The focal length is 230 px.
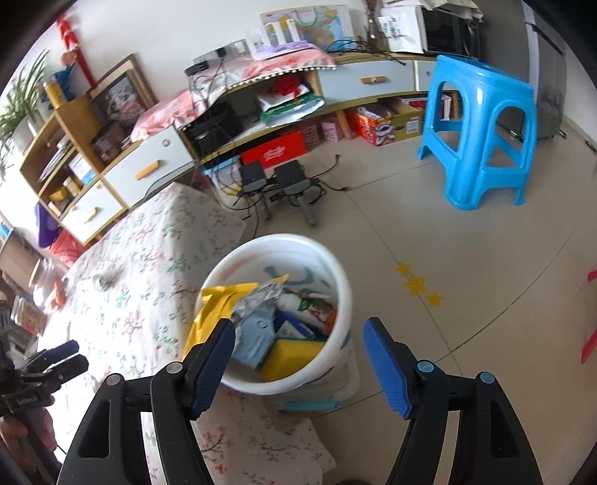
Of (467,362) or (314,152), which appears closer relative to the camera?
(467,362)

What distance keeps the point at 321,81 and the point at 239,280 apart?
806mm

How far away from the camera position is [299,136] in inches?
34.96

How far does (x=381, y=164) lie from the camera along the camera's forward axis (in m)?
0.798

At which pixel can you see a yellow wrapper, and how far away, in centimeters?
[216,302], 25.1 centimeters

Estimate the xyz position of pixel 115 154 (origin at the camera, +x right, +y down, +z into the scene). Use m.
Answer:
(-0.756, -0.446, 0.638)

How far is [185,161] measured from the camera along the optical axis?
0.737 meters

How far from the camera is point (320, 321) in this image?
336 millimetres

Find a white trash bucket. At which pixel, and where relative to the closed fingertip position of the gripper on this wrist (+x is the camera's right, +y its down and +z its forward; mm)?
[337,283], offset (36, -16, 98)

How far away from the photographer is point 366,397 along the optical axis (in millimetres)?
409

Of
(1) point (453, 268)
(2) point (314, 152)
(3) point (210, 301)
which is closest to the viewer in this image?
(3) point (210, 301)

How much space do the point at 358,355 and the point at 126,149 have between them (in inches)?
41.20

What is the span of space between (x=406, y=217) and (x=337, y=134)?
0.559 metres

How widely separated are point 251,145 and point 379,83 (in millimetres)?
618

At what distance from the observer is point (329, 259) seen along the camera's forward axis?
24.3 centimetres

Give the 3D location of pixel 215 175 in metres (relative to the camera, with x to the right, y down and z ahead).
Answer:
(-0.341, -0.349, 0.835)

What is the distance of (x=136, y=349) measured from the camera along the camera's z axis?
0.233 metres

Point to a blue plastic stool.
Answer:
(481, 127)

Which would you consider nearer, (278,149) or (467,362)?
(467,362)

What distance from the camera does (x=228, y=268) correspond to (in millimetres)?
294
